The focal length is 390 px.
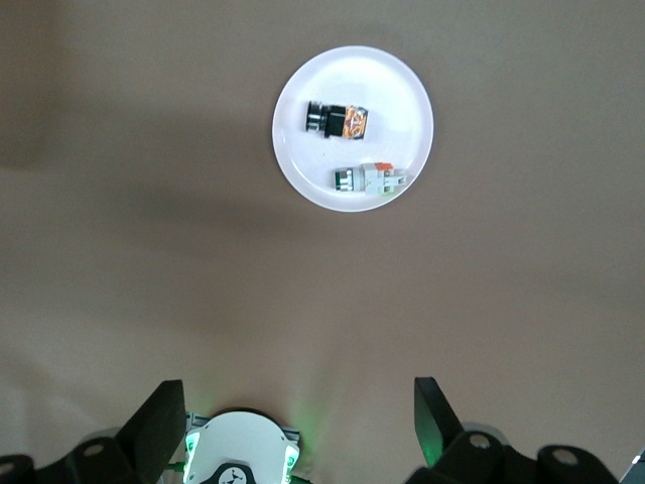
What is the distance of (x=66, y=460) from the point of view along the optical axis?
0.330 feet

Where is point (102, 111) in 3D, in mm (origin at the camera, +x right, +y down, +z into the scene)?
(-260, -155, 452)

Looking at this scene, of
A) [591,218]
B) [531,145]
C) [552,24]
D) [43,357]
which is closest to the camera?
[552,24]

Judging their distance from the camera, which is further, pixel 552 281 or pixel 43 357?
pixel 43 357

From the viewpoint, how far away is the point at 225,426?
23.81 inches

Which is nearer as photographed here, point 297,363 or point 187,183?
point 187,183

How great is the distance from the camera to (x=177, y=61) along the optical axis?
0.43 meters

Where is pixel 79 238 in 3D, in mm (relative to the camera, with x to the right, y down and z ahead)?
(-327, -7, 515)

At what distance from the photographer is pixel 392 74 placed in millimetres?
429

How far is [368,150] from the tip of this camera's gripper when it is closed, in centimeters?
35.3

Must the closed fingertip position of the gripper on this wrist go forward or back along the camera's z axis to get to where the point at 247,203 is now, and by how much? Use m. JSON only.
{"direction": "forward", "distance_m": 0.332}

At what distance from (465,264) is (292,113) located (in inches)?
11.80

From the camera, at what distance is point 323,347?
58.2cm

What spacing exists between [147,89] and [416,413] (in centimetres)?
45.0

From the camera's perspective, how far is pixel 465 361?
0.59 metres

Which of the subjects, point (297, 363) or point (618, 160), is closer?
point (618, 160)

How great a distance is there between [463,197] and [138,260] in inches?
17.18

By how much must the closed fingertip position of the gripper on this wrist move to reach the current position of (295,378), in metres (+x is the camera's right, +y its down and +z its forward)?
(-0.034, 0.150, 0.442)

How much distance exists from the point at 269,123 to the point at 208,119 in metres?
0.07

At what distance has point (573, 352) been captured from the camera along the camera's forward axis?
585mm

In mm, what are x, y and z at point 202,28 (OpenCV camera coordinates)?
(-133, -233, 419)

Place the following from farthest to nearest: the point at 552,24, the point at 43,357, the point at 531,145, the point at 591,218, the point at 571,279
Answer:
the point at 43,357
the point at 571,279
the point at 591,218
the point at 531,145
the point at 552,24

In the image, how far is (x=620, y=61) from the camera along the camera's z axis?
43.0 cm

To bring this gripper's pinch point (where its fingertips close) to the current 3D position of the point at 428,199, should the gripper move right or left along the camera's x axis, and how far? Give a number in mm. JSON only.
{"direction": "right", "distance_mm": 142}

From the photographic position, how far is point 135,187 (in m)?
0.49

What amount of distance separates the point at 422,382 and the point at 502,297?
46.2cm

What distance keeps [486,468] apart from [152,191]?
486mm
